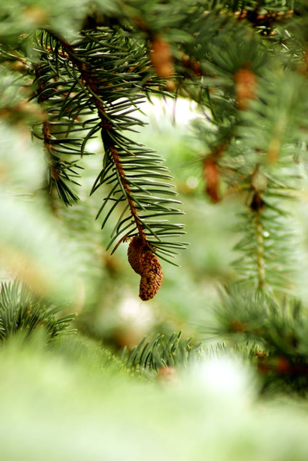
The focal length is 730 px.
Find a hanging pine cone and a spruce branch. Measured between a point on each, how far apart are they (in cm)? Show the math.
Hanging pine cone: at (145, 267), depth ≈ 45.1 cm
Spruce branch: at (125, 162), depth ≈ 45.9 cm
Offset in the image plane ≈ 6.7 cm
Depth offset = 45.9 - 45.1 = 0.8 cm
Straight-line distance = √(offset in the image plane² + depth offset²) = √(6.7² + 0.8²) = 6.7 cm
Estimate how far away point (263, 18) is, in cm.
40.9
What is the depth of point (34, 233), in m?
0.34
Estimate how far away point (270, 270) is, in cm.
59.9
